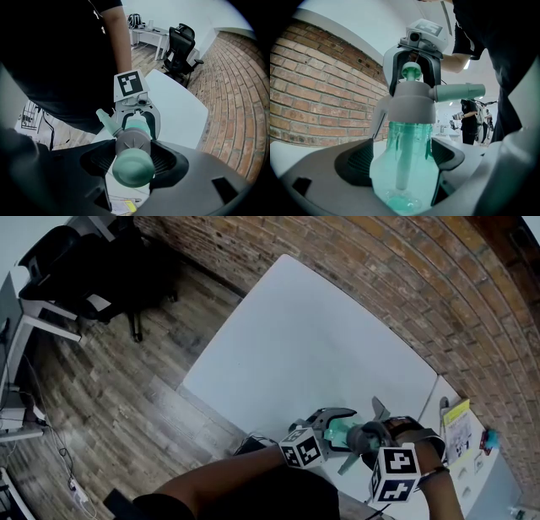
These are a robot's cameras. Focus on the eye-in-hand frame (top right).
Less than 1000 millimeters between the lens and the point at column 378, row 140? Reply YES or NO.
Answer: YES
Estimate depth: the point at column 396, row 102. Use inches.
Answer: approximately 3 inches
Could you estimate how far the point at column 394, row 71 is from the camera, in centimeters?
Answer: approximately 11 centimeters
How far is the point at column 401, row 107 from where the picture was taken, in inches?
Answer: approximately 3 inches
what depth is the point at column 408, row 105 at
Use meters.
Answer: approximately 0.07 meters
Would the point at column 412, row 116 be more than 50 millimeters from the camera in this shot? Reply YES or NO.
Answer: YES
